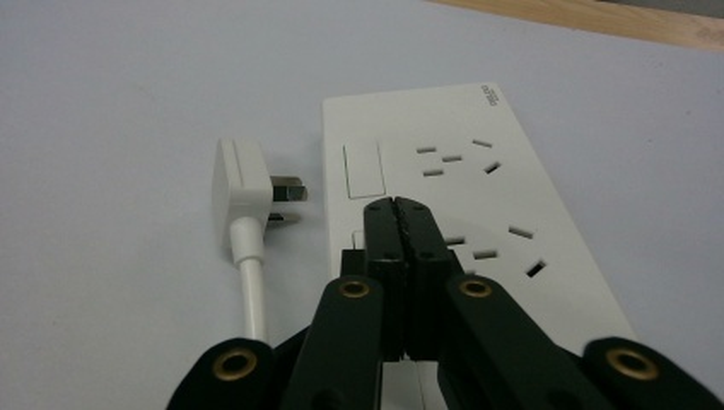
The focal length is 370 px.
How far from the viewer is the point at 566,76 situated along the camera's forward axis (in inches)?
8.56

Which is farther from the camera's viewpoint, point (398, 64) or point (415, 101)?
point (398, 64)

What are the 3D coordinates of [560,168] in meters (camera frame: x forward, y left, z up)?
(0.174, -0.094, 0.017)

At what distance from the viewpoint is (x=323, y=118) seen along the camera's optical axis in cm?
16.8

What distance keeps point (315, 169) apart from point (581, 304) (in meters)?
0.123

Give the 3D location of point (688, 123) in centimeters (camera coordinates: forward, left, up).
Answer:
(18.8, -16.7, 4.1)

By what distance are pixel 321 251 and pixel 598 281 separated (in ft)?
0.320

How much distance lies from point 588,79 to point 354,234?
0.182 metres

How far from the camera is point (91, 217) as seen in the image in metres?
0.170

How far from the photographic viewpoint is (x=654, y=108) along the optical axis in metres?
0.196

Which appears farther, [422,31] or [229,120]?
[422,31]

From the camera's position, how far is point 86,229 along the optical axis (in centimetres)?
16.6

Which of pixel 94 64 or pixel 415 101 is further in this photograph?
pixel 94 64

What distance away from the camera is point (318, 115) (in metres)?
0.207

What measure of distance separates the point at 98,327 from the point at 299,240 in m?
0.081

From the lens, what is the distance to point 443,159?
147mm

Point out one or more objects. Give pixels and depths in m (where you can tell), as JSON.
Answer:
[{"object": "plug", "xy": [243, 183], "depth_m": 0.132}, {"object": "round white cord", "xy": [251, 299]}, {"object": "strip", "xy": [461, 197], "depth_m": 0.135}]

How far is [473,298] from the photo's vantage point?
0.219 feet
